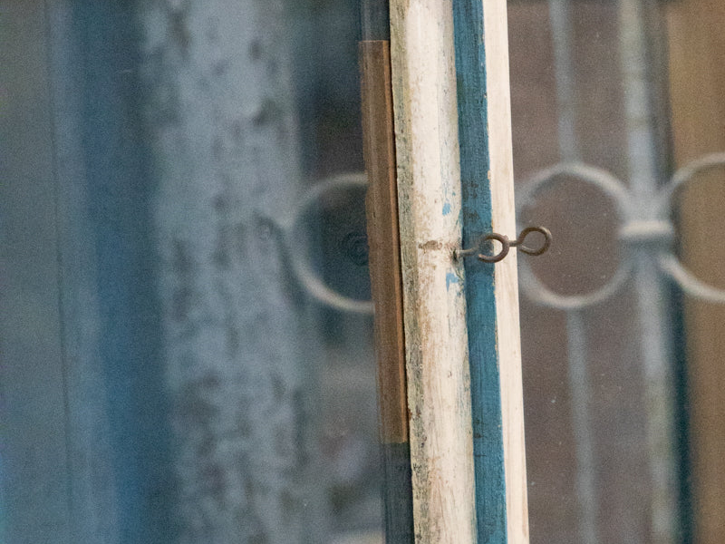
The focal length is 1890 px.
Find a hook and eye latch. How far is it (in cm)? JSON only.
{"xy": [509, 244], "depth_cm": 72.8}
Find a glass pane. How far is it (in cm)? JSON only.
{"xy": [635, 245], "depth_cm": 87.7}
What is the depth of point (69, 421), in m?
0.694
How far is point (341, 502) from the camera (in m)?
0.777
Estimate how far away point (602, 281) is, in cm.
86.5
